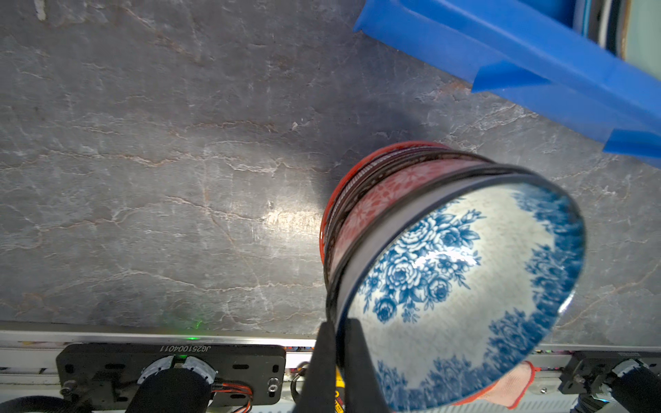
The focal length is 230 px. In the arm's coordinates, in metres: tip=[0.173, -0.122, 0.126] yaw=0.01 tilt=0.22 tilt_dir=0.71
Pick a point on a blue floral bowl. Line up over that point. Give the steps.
Blue floral bowl: pixel (464, 286)
Going straight down, the gripper lands at: (308, 220)
Offset right in the picture ≈ 0.088 m
Offset up in the picture ≈ -0.012 m
Picture right, in the arm's axes = (cos(yaw), sin(yaw)) = (cos(0.01), sin(0.01)) = (1.000, 0.010)
Picture up, in the arm's axes = (-sin(yaw), cos(yaw)) = (-0.010, 1.000)
Move = offset right × picture right + offset up × picture up = 0.088 × (1.000, 0.010) + (-0.012) × (-0.010, 1.000) = (0.088, -0.011) m
New position = tip + move = (0.173, -0.122) + (0.088, -0.011) = (0.261, -0.133) m
Distance to move = √(0.088² + (-0.011)²) = 0.089 m
Lined up before the move (within 0.02 m)? 0.089 ≥ 0.02, so no
